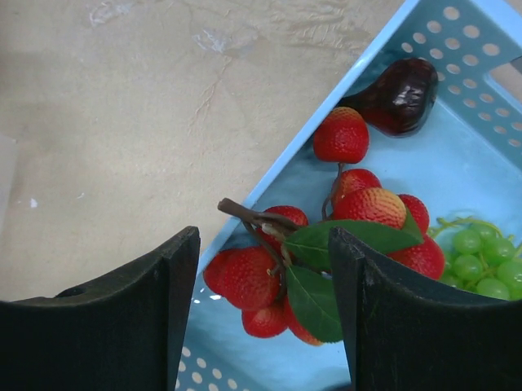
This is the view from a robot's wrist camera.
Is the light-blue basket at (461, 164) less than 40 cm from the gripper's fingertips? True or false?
true
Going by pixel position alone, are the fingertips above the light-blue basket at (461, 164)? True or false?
false
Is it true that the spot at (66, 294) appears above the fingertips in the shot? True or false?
false
